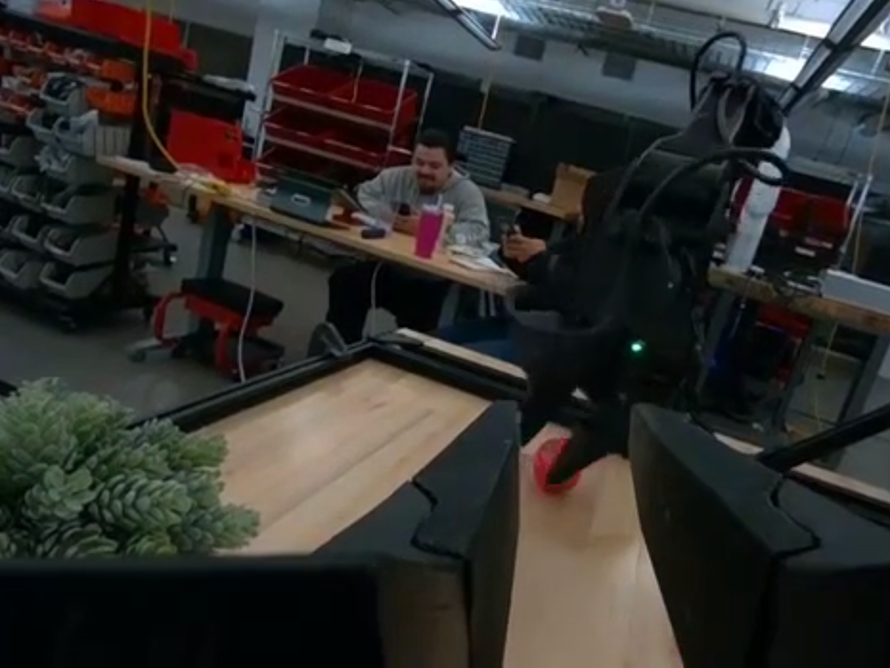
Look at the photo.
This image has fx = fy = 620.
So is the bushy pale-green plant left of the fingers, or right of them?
left
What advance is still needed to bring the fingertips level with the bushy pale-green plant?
0.095 m
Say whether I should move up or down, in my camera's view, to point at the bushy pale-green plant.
down
